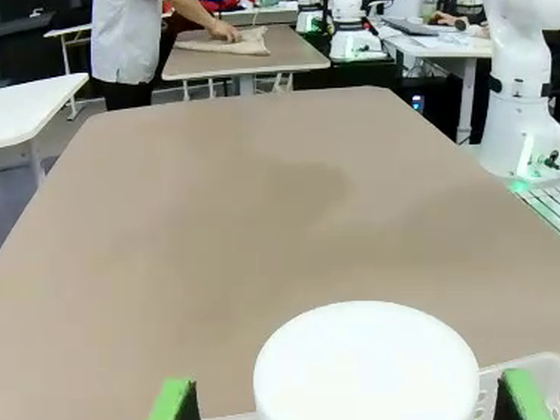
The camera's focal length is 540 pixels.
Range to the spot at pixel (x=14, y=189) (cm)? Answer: 329.6 centimetres.
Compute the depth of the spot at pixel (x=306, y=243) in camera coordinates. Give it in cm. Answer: 51.3 centimetres.
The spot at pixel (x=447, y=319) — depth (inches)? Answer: 15.5 inches.
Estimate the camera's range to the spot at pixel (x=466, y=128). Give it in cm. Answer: 213.7 centimetres.
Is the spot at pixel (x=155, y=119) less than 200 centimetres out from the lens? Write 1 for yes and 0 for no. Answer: 1
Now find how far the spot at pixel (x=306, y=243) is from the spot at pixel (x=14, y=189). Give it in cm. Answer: 331.8 centimetres.
